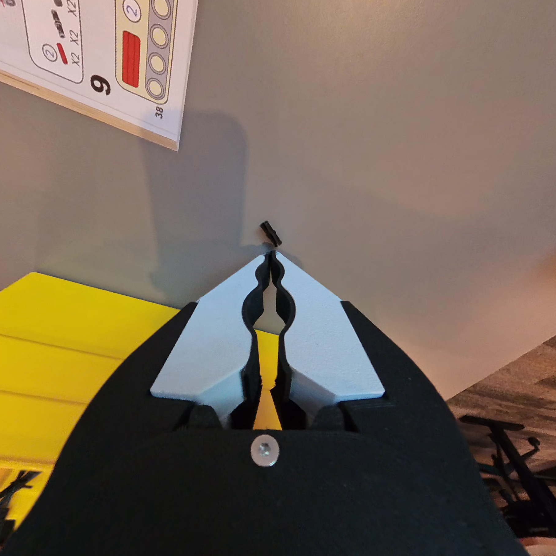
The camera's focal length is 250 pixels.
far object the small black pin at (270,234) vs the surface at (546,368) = the surface at (546,368)
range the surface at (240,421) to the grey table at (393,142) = 15.7 centimeters
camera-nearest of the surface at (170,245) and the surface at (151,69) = the surface at (151,69)
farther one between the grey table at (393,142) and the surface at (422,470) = the grey table at (393,142)
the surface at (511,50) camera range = 9.8 centimeters
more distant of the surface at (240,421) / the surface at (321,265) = the surface at (321,265)
